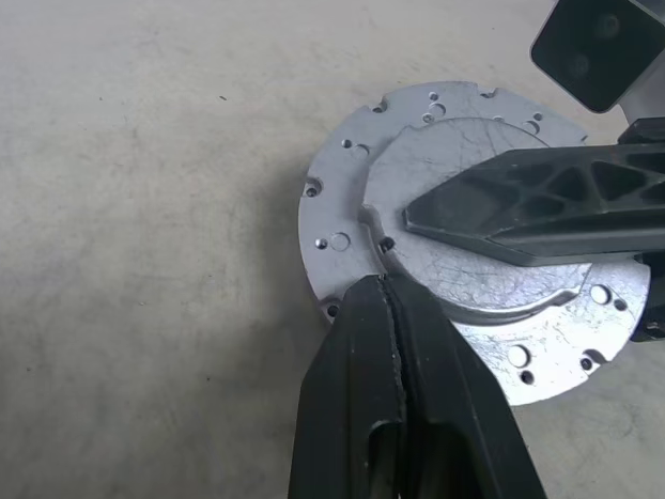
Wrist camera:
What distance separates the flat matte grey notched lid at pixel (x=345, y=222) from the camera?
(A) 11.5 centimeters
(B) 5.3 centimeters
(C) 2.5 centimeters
A
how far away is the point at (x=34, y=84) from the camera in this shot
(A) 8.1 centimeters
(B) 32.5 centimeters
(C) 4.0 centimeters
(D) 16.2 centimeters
D
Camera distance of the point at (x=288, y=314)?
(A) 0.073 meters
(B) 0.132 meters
B
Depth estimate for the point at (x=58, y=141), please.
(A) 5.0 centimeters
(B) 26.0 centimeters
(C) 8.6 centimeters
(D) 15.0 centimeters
D
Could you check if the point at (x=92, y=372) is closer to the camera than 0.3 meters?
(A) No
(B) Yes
B
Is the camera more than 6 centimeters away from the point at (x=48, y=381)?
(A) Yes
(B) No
A
